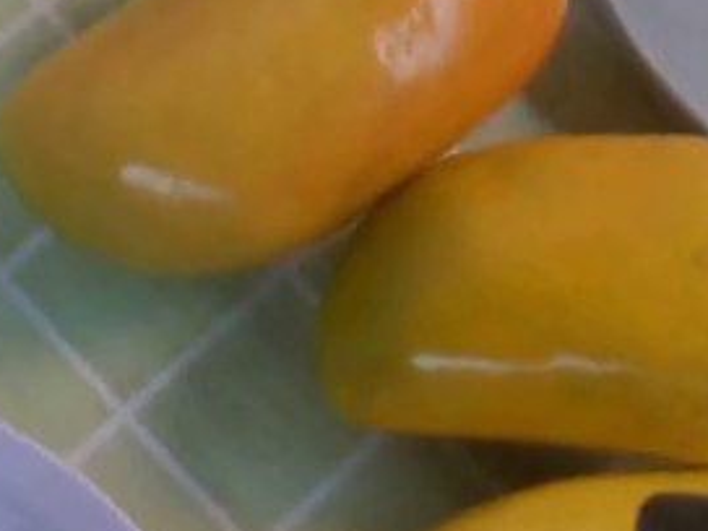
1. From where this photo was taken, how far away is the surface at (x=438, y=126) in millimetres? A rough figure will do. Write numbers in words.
three hundred five millimetres
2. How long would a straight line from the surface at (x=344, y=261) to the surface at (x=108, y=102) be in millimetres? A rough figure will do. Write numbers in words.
fifty-six millimetres
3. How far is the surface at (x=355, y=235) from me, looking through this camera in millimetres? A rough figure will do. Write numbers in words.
three hundred fifteen millimetres
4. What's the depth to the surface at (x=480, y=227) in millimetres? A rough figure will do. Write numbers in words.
two hundred ninety-three millimetres
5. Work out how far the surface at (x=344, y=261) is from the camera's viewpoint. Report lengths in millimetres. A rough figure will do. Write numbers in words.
three hundred eleven millimetres
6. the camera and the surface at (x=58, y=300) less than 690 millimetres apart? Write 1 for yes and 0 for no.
1
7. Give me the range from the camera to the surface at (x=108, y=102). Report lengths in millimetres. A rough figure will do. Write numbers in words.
two hundred ninety-four millimetres
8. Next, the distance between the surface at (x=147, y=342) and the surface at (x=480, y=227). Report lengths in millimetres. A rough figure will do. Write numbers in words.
seventy-eight millimetres
